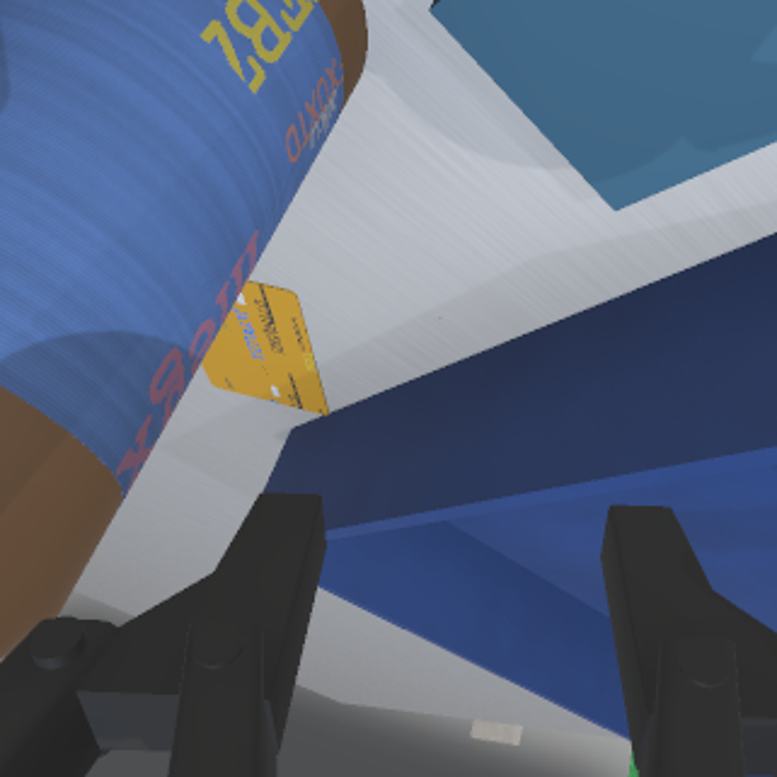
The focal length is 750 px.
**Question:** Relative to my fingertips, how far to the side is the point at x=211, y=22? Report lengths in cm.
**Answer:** 4.2cm left.

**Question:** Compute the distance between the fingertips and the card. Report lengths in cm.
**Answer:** 20.8cm.

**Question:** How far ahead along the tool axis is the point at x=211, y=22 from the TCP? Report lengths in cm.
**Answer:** 6.0cm.

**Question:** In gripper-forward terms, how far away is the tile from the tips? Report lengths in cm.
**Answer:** 7.6cm.

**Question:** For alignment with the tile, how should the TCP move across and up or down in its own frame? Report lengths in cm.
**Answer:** 3.5cm right, then 4.8cm up.

